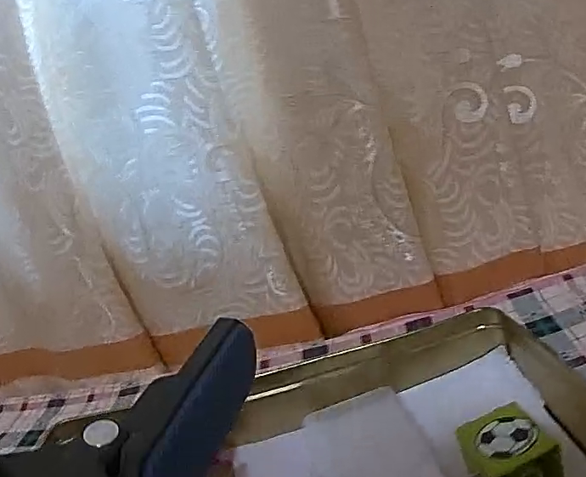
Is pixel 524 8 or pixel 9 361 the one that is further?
pixel 9 361

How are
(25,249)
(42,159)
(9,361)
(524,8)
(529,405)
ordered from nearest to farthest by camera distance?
(529,405), (524,8), (42,159), (25,249), (9,361)

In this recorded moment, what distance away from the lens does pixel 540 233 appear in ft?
1.277

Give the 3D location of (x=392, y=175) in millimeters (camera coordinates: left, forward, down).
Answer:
(-74, 380, -47)

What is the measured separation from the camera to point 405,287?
411mm

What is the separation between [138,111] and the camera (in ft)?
1.229

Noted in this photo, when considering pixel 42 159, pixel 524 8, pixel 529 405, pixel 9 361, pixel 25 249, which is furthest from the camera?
pixel 9 361

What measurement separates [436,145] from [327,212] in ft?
0.317

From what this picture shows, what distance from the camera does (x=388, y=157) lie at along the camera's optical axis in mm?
376

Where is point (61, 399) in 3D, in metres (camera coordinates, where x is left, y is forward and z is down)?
(0.227, 0.446, 0.151)

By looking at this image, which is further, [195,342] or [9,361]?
[9,361]

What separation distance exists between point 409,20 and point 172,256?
0.836 feet

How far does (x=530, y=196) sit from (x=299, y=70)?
0.203m

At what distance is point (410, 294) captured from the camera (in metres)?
0.414

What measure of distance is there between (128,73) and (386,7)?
7.73 inches

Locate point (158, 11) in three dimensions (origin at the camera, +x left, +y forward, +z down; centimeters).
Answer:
(10.6, 34.6, -15.7)

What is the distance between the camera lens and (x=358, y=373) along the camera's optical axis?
0.970 feet

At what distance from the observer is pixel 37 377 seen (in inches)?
18.74

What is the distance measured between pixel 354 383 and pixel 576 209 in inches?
9.34

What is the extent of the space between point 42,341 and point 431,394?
37.4 centimetres

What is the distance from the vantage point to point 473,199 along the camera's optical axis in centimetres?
37.9

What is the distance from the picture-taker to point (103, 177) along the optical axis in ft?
1.320
